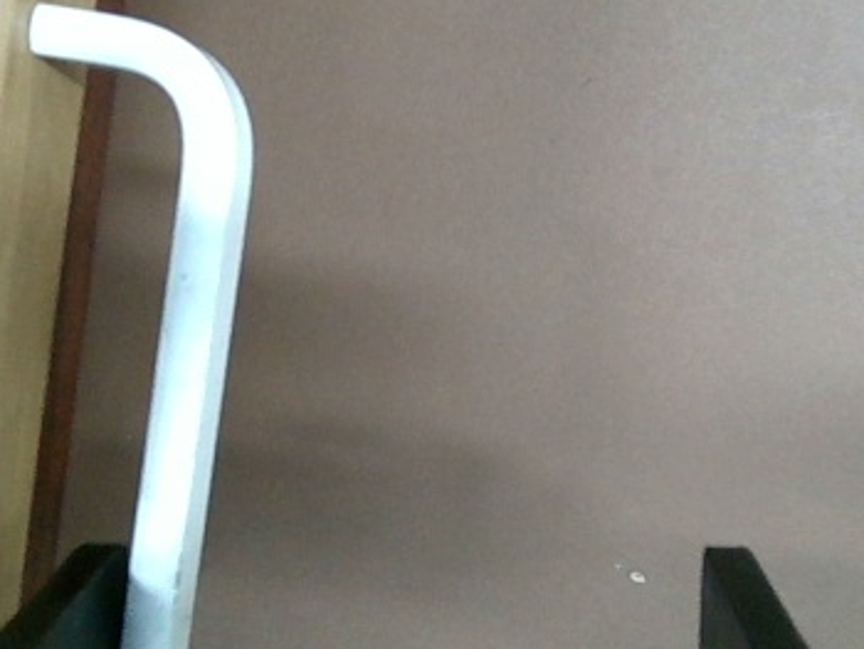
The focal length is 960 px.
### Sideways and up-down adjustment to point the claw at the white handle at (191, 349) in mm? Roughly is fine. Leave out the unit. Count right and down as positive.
-30, -48

